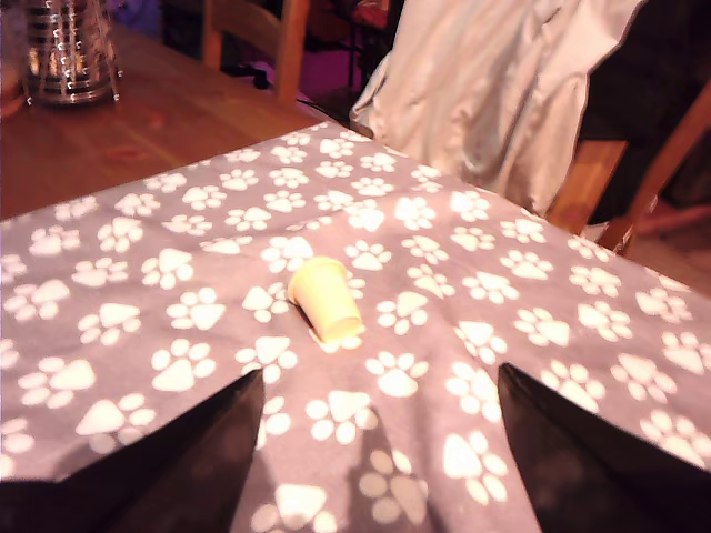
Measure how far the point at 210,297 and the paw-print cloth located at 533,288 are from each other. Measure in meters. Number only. 0.206
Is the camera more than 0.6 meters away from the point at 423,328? Nope.
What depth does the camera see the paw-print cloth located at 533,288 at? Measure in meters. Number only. 0.331
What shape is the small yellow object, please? A tapered cup shape
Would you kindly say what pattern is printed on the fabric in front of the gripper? White paw prints
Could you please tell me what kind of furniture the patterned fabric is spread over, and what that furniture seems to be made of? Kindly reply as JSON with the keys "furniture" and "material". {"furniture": "table", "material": "wood"}
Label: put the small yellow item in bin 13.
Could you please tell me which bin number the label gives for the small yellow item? Bin 13
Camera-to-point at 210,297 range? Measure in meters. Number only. 0.299
